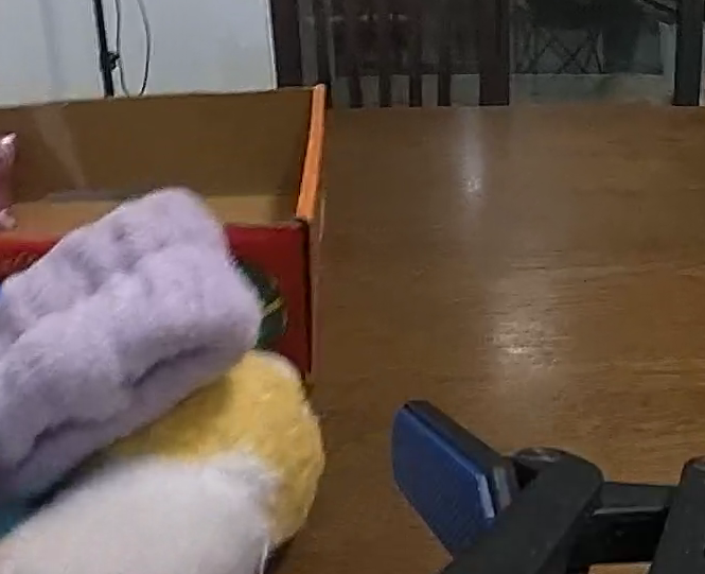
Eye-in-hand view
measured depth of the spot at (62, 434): 8 in.
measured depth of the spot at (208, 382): 8 in.
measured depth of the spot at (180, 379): 8 in.
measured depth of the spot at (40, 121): 19 in.
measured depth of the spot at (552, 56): 84 in.
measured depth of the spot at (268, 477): 8 in.
